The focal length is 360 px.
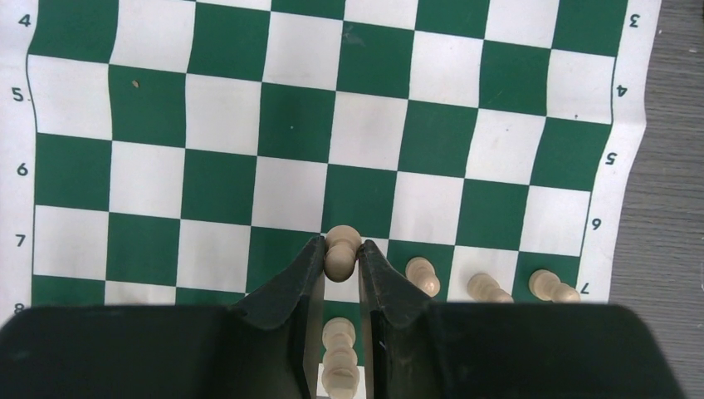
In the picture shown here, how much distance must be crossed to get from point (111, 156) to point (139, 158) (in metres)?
0.01

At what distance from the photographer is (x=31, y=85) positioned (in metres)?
0.18

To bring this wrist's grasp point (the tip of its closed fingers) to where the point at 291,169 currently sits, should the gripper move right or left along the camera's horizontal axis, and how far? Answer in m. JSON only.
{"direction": "left", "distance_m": 0.026}

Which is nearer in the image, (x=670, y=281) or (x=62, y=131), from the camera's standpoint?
(x=62, y=131)

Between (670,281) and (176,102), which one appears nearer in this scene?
(176,102)

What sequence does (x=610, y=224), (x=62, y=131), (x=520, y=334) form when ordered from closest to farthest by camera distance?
(x=520, y=334), (x=62, y=131), (x=610, y=224)

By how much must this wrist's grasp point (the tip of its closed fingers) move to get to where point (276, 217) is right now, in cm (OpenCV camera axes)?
(-3.5, -1.1, 4.1)

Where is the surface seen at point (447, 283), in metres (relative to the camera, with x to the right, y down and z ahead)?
(0.055, 0.045, 0.200)

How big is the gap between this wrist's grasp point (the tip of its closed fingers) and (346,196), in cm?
4.7

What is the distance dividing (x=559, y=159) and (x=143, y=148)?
221mm

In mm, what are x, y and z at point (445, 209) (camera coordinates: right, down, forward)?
(53, 3, 195)

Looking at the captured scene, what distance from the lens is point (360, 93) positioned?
0.606 feet

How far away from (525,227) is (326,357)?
0.13 metres

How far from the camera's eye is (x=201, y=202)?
18.7 cm

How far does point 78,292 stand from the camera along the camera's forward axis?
18.9cm

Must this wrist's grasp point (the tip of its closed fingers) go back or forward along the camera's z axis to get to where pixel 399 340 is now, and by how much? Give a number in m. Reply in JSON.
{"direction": "back", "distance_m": 0.104}

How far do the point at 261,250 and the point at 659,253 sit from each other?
22.7cm

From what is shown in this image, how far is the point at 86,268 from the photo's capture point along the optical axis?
18.8 cm

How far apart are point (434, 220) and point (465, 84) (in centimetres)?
7.3

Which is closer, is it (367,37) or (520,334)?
(520,334)

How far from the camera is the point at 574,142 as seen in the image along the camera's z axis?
19.3cm

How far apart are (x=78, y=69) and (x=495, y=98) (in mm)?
212

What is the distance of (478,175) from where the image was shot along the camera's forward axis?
19.3cm

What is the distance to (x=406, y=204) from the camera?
0.19 m

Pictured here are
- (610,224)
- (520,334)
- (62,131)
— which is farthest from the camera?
(610,224)

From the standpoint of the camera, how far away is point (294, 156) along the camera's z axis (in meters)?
0.19

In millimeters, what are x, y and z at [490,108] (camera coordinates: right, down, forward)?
(75, -50, 189)
